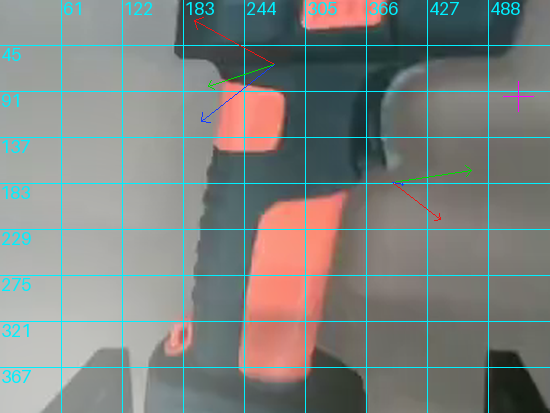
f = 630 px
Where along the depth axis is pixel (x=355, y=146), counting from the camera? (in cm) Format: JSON {"answer_cm": 17.3}
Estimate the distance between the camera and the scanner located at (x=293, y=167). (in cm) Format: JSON {"answer_cm": 17.8}
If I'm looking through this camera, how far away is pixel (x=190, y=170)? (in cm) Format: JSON {"answer_cm": 23.6}
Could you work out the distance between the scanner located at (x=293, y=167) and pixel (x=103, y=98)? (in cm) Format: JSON {"answer_cm": 9.2}
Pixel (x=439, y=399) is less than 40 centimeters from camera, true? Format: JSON {"answer": true}
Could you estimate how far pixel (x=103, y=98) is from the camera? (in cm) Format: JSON {"answer_cm": 23.4}
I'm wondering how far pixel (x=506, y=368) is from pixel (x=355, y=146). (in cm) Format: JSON {"answer_cm": 7.4}
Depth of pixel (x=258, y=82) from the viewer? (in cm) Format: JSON {"answer_cm": 17.2}
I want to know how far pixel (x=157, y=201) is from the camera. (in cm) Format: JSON {"answer_cm": 23.9}
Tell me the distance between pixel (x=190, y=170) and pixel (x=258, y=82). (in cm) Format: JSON {"answer_cm": 7.2}
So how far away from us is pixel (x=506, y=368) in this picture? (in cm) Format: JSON {"answer_cm": 12.4}
